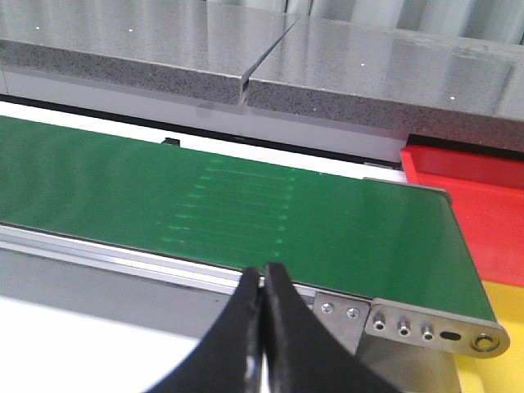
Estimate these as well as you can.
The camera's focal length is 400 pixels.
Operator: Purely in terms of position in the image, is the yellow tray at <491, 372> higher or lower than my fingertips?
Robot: Lower
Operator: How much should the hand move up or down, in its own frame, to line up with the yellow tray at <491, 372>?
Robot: Down 15.6 cm
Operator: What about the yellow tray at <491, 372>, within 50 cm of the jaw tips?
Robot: Yep
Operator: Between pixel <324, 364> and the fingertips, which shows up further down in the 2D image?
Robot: Pixel <324, 364>
